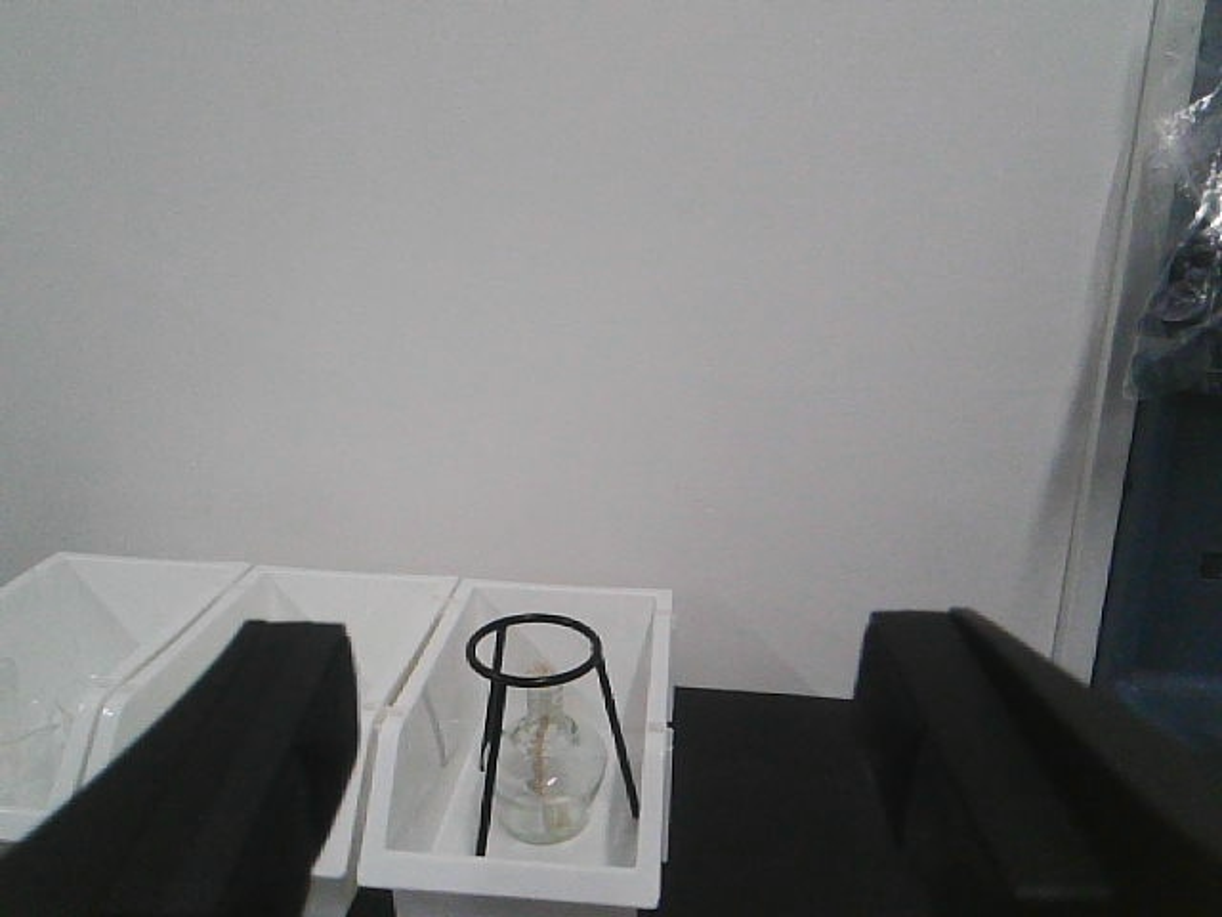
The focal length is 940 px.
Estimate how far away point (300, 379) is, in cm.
73.0
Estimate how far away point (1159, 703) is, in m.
0.66
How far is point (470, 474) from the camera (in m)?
0.74
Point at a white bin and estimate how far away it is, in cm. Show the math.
Position in the image: (422, 820)
Edges: (379, 744), (669, 760)
Size in the image = sqrt((669 - 379)^2 + (760 - 744)^2) = 290 px
Physical size: about 15.3 cm
Distance = focal length * physical size / size in the image = 940 * 15.3 / 290 = 49.6 cm
